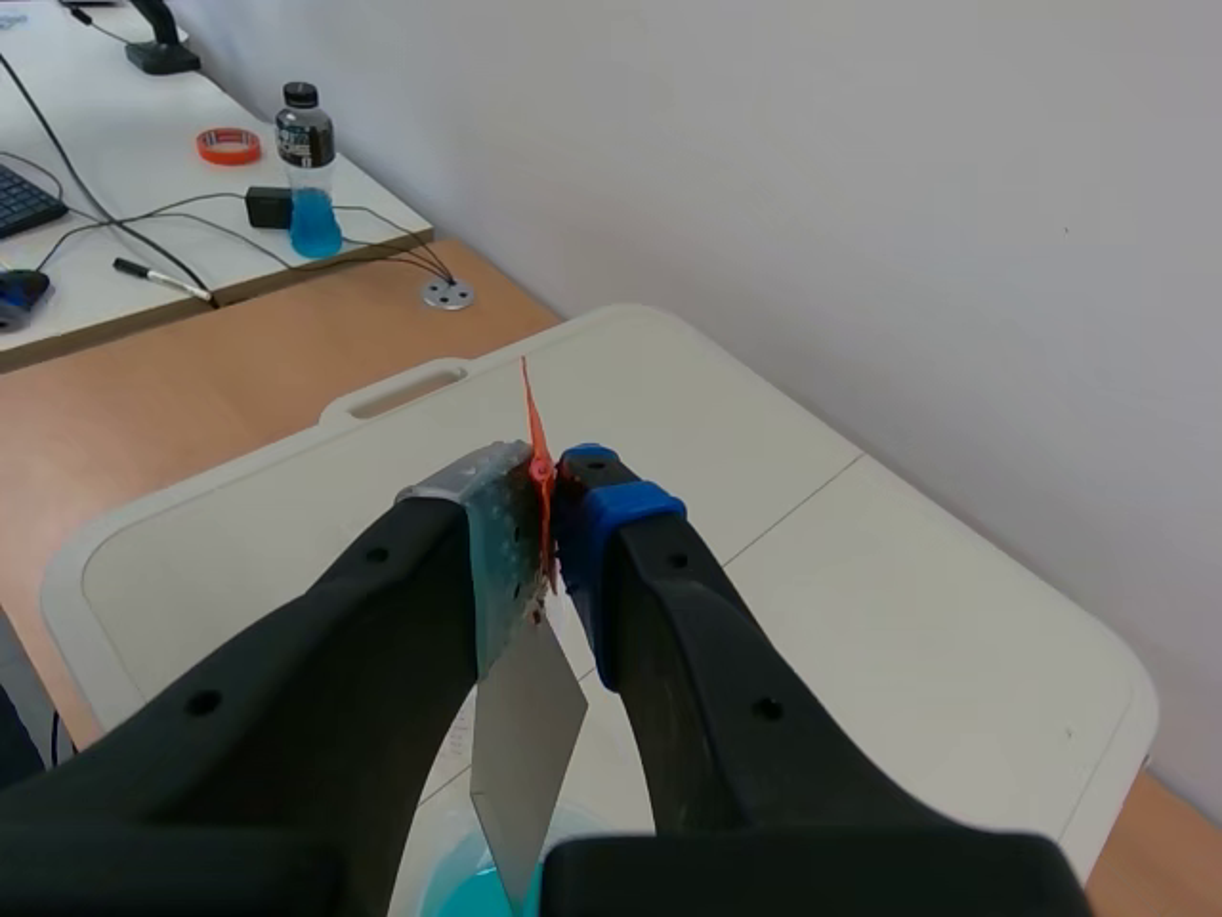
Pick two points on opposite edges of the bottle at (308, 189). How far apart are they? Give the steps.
Real size ≈ 22.7 cm
Edge pixels: (301, 82), (314, 257)
Size in pixels = √((314 − 301)² + (257 − 82)²) = 175 px
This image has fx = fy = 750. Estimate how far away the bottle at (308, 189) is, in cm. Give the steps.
Distance = focal length × real size ÷ size in pixels = 750 × 22.7 ÷ 175 = 97.3 cm
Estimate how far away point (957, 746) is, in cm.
45.8
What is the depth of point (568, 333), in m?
0.670
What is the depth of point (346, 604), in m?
0.079
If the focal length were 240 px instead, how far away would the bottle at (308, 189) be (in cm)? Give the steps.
Distance = focal length × real size ÷ size in pixels = 240 × 22.7 ÷ 175 = 31.1 cm
